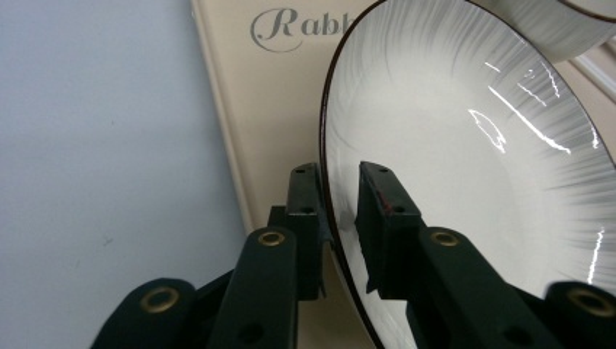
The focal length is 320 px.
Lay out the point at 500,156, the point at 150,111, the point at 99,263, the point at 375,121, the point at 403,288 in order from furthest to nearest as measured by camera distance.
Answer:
1. the point at 500,156
2. the point at 375,121
3. the point at 150,111
4. the point at 99,263
5. the point at 403,288

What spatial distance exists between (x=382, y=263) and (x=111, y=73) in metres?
0.14

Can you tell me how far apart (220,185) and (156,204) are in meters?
0.03

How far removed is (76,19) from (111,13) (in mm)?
15

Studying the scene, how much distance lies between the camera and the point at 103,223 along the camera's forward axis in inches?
4.75

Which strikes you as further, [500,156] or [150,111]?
[500,156]

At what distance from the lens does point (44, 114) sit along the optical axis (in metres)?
0.13

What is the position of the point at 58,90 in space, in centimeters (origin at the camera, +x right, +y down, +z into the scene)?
(-10.8, -3.6, 13.5)

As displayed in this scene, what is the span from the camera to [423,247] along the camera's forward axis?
0.07 meters

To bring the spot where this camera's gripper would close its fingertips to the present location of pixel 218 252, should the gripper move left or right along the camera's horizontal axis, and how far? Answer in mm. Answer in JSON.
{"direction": "left", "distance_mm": 46}

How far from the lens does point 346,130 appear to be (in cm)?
15.0

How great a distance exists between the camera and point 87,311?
109 mm

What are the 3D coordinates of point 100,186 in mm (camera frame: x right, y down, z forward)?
(-83, 5, 125)

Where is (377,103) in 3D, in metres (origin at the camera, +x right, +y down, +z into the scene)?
(0.036, -0.037, 0.165)

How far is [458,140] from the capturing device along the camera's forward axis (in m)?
0.18

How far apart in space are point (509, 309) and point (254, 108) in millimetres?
132

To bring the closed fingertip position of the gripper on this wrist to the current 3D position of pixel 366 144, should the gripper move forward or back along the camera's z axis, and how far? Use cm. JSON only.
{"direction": "forward", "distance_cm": 4.5}

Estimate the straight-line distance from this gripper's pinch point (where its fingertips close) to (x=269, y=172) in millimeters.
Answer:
43

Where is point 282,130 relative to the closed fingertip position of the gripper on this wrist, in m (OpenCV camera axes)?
(-0.022, -0.029, 0.042)

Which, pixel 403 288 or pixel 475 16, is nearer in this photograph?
pixel 403 288

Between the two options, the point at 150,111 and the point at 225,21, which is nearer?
the point at 150,111

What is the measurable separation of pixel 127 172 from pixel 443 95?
6.55 inches

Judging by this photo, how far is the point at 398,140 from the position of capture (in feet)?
0.55

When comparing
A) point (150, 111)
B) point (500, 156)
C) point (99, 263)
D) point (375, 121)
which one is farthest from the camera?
point (500, 156)

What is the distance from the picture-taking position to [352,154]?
149mm

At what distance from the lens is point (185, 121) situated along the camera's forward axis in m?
0.14

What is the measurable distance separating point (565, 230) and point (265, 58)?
0.609ft
